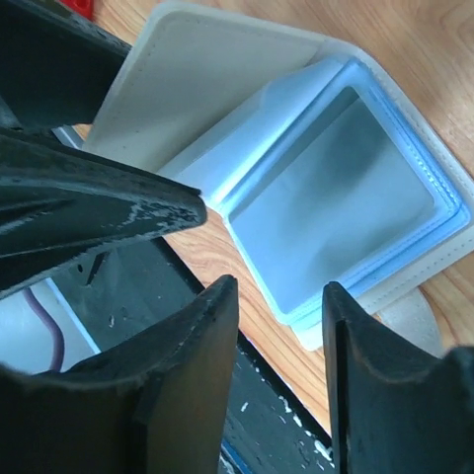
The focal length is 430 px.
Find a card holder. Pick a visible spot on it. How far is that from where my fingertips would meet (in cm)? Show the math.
Where the fingertips would meet: pixel (278, 286), depth ≈ 14.9 cm
Card holder: pixel (252, 109), depth ≈ 14.8 cm
Forward = object depth - fingertip depth = 14.8 - 14.9 = -0.1 cm
Right of the fingertips ≈ -0.9 cm
Down from the fingertips ≈ -6.2 cm
Distance = sqrt(forward^2 + right^2 + down^2) = sqrt((-0.1)^2 + (-0.9)^2 + (-6.2)^2) = 6.3 cm
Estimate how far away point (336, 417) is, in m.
0.10
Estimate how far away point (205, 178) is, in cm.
17.0
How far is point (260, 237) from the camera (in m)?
0.19
